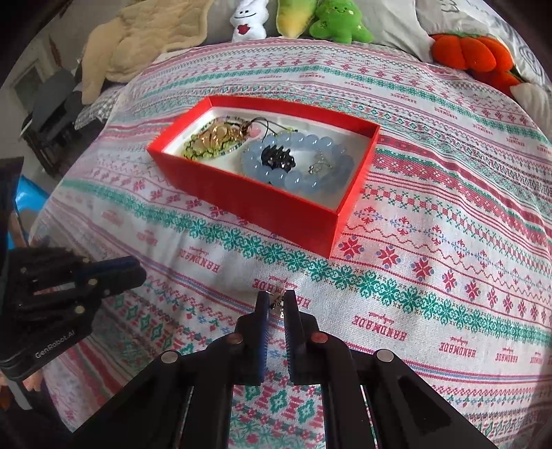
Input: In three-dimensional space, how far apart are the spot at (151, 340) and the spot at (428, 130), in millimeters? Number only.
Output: 359
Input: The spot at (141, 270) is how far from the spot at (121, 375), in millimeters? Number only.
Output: 92
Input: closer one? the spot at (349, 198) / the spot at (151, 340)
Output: spot at (349, 198)
